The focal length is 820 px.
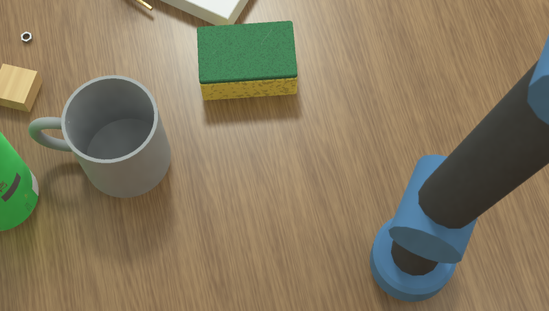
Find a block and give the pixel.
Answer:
[19,87]

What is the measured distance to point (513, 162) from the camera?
0.42 m

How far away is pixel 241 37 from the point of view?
74.2 centimetres

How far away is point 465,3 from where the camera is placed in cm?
79.9

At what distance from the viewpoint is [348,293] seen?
69.1 centimetres

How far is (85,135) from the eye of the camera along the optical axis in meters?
0.73

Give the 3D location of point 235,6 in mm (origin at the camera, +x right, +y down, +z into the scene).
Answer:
(-36, -141, 774)

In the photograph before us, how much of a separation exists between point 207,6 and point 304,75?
11.2cm

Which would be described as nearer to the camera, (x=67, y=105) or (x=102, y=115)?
(x=67, y=105)

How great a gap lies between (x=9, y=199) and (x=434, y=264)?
346mm

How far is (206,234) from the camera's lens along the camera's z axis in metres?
0.71

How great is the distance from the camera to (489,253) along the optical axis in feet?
2.31

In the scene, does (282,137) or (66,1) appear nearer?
(282,137)

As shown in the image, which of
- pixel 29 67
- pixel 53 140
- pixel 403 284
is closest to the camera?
pixel 403 284

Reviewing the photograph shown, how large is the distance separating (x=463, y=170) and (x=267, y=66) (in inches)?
11.86

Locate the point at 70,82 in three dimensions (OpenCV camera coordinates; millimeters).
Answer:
(-191, -68, 770)

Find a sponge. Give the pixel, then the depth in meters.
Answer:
[246, 60], 0.732 meters

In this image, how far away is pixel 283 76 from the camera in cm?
72.7

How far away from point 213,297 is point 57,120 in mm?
196

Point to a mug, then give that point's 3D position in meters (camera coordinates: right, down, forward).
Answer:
(111, 133), at (-0.148, -0.020, 0.745)
